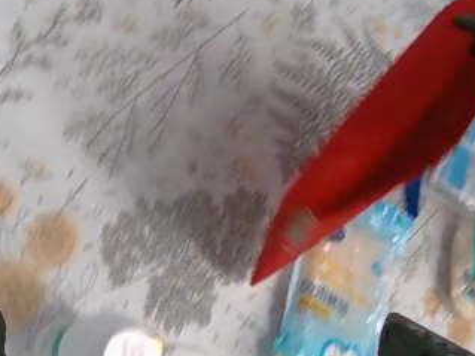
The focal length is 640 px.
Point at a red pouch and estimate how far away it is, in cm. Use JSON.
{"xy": [408, 121], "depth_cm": 31.7}
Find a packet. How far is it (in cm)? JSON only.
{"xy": [334, 307], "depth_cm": 44.1}
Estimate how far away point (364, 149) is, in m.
0.315
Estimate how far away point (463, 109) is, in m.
0.330
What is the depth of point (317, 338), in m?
0.427
